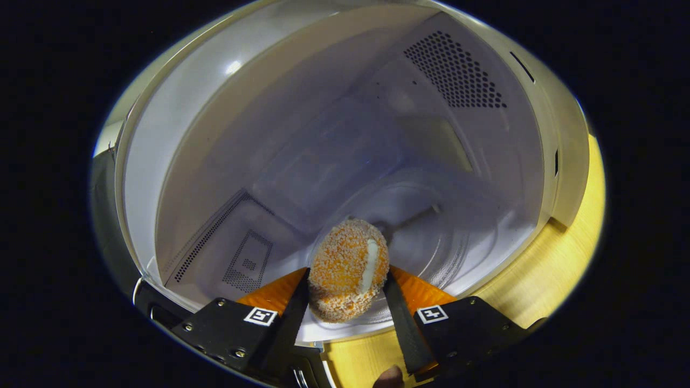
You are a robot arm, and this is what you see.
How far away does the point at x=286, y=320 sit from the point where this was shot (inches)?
roughly 2.5 in
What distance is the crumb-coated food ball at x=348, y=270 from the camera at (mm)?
roughly 100 mm
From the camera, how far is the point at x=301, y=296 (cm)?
roughly 9.4 cm
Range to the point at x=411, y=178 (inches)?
roughly 9.5 in
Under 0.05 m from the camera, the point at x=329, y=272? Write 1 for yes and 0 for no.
0
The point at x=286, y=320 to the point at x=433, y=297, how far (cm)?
roughly 8.2 cm
